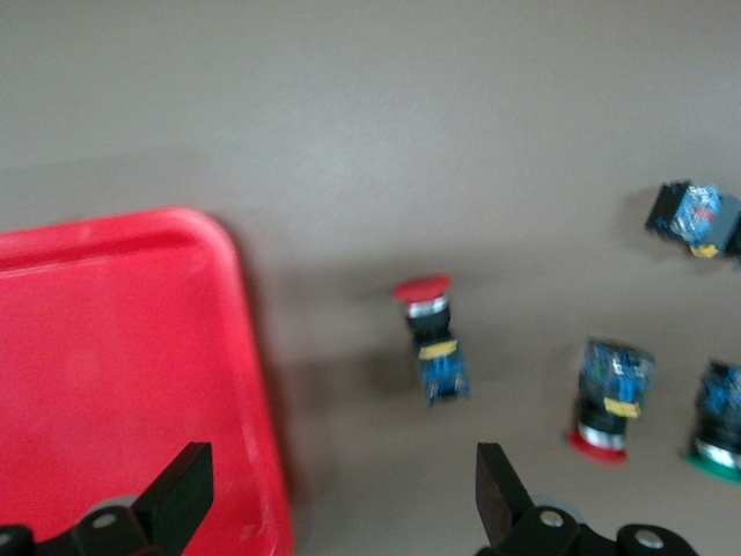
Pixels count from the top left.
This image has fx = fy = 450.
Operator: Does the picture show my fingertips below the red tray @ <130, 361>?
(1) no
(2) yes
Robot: 2
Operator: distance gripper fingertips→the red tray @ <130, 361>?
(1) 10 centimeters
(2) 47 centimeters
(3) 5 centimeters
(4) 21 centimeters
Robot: 4
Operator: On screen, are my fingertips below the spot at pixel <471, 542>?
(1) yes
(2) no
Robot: 2
